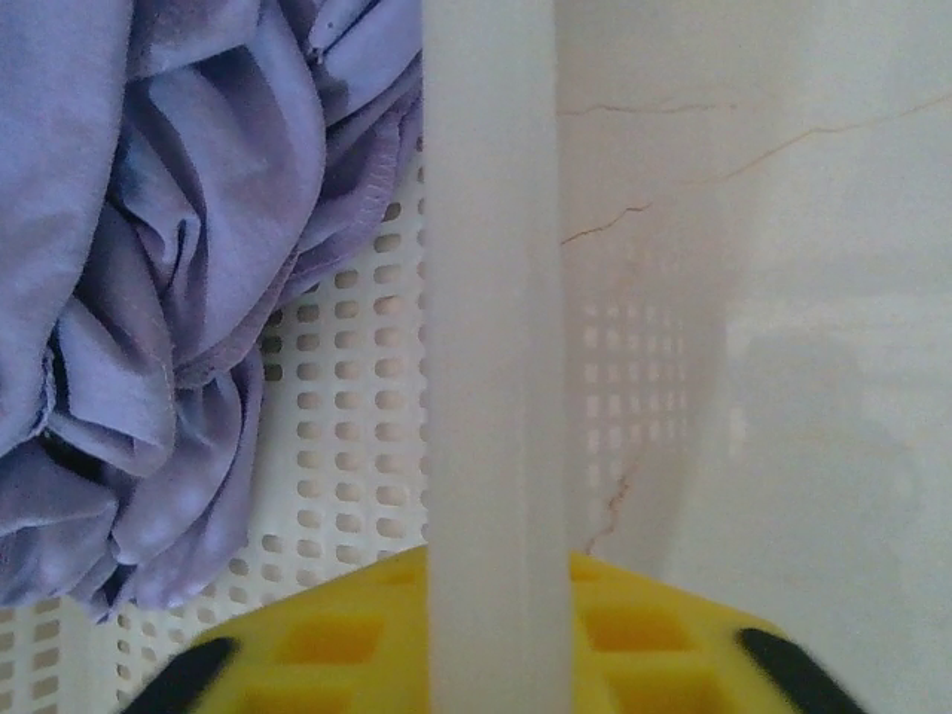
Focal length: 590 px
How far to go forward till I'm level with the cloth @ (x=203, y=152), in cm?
6.8 centimetres

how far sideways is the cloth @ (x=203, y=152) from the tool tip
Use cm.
left 6.4 centimetres

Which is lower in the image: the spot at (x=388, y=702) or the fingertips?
the spot at (x=388, y=702)

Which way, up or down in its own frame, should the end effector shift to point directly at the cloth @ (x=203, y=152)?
up

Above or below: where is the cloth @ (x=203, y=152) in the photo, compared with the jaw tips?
above

